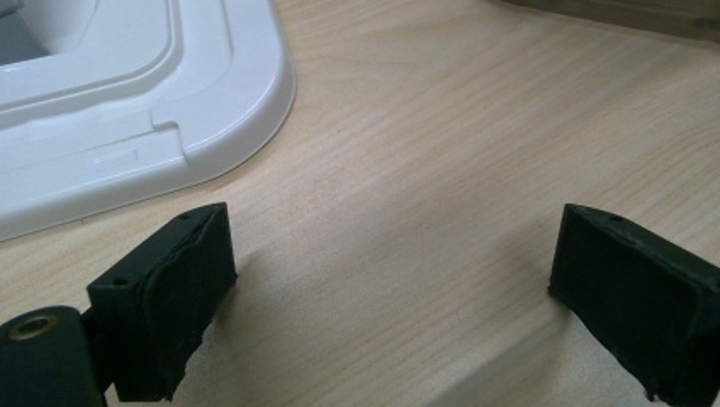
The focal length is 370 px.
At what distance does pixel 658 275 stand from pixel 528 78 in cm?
9.3

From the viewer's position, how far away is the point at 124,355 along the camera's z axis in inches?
2.34

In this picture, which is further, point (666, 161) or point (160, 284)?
point (666, 161)

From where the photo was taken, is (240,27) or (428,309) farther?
(240,27)

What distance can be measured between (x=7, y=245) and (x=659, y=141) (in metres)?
0.21

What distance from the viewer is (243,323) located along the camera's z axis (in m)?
0.10

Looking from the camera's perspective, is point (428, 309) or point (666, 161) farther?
point (666, 161)

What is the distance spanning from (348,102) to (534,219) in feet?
0.24

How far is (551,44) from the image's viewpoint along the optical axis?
14.4 cm

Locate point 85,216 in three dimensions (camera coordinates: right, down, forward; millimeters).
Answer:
(-82, 4, 109)

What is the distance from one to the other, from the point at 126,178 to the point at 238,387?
66 mm

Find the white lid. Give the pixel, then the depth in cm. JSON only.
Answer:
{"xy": [128, 102], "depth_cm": 12.3}

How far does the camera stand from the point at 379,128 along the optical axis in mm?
125

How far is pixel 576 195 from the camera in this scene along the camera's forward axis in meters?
0.11

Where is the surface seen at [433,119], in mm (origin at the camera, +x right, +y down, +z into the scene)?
(25, -29, 127)

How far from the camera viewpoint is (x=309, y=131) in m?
0.12

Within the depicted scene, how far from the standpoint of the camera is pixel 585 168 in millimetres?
118

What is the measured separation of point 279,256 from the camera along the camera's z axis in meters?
0.10
